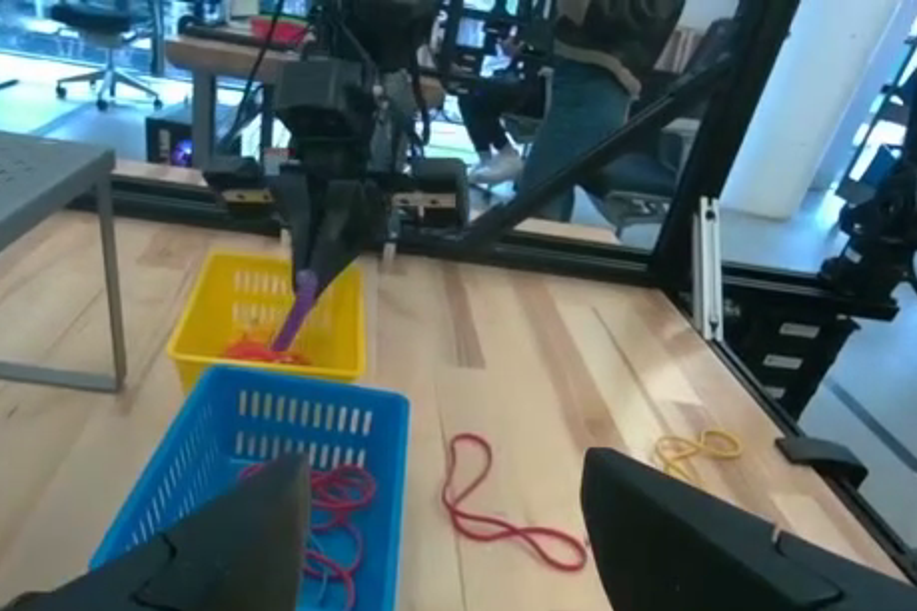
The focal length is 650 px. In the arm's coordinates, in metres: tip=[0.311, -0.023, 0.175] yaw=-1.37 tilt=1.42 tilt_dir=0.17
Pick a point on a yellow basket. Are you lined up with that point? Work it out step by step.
Yellow basket: pixel (242, 296)
Going straight down, the gripper lands: below the picture
Gap right in the picture ≈ -0.108 m
Gap up in the picture ≈ 0.373 m
Picture right, in the arm's axes = (cos(yaw), sin(yaw)) = (cos(-1.37), sin(-1.37)) = (0.199, -0.980)
Picture up, in the arm's axes = (-sin(yaw), cos(yaw)) = (0.980, 0.199)
Move = gap right · picture right + gap up · picture up = -0.108 · (0.199, -0.980) + 0.373 · (0.980, 0.199) = (0.344, 0.180) m
Target = tip + move = (0.311, -0.023) + (0.344, 0.180) = (0.655, 0.157) m
Distance to move = √(0.344² + 0.180²) = 0.388 m
Lined up (within 0.02 m)? 0.388 ≥ 0.02, so no
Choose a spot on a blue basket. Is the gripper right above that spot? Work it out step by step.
Blue basket: pixel (260, 416)
Going straight down, the gripper lands: below the picture
Gap right in the picture ≈ -0.066 m
Gap up in the picture ≈ 0.222 m
Picture right, in the arm's axes = (cos(yaw), sin(yaw)) = (cos(-1.37), sin(-1.37)) = (0.199, -0.980)
Picture up, in the arm's axes = (-sin(yaw), cos(yaw)) = (0.980, 0.199)
Move = gap right · picture right + gap up · picture up = -0.066 · (0.199, -0.980) + 0.222 · (0.980, 0.199) = (0.204, 0.109) m
Target = tip + move = (0.311, -0.023) + (0.204, 0.109) = (0.515, 0.086) m
Distance to move = √(0.204² + 0.109²) = 0.231 m
Lined up (within 0.02 m)? 0.231 ≥ 0.02, so no
